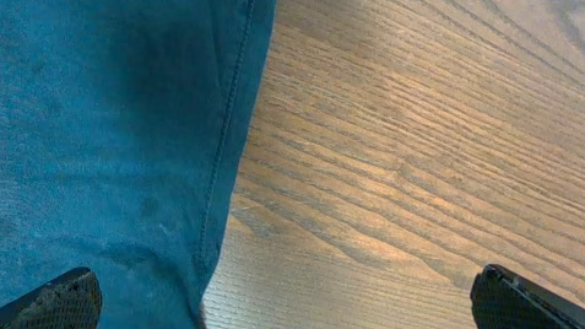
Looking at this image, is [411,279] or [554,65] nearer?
[411,279]

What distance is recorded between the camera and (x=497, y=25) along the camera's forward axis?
1.044ft

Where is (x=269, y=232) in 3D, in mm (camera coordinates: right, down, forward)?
(-16, 45, 268)

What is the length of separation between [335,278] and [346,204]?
5.2 centimetres

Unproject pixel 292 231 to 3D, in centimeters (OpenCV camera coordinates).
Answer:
(0.0, 4.5, 27.2)

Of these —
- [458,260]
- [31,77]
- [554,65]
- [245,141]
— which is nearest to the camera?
[31,77]

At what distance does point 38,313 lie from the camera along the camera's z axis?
2.87 inches

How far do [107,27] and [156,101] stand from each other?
43 millimetres

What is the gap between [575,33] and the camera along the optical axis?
13.42 inches

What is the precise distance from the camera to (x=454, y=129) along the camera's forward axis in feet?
1.010

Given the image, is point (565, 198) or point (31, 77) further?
point (565, 198)

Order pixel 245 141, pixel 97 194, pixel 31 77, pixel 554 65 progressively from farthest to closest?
1. pixel 554 65
2. pixel 245 141
3. pixel 97 194
4. pixel 31 77

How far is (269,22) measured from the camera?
25.5cm

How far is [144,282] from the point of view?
22.2 centimetres

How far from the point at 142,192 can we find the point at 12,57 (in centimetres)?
8.7

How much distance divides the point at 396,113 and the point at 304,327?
16.4 cm

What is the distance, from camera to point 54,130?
18.4 cm

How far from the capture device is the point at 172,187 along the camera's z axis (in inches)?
8.87

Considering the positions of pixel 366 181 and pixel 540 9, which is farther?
pixel 540 9

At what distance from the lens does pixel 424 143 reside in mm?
301

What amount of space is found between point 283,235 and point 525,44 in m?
0.253

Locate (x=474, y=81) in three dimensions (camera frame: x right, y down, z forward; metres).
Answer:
(0.143, -0.066, 0.312)

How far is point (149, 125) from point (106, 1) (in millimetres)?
64
